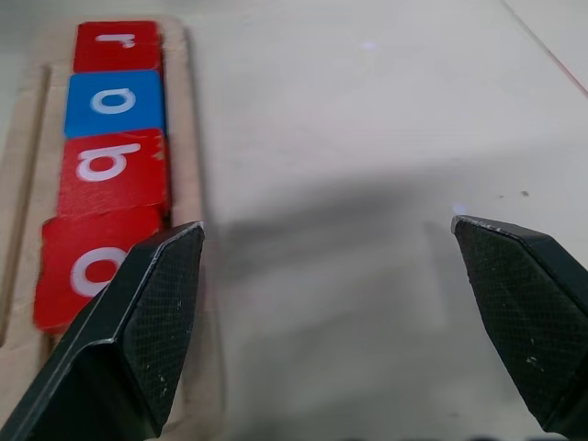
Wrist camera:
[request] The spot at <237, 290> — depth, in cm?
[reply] ~10 cm
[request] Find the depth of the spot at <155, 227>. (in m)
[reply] ~0.10 m
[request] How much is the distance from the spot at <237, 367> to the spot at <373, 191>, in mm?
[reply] ~73 mm
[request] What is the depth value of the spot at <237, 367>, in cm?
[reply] ~9 cm
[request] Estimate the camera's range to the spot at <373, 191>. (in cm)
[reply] ~13 cm
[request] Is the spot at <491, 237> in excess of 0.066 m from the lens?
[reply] Yes
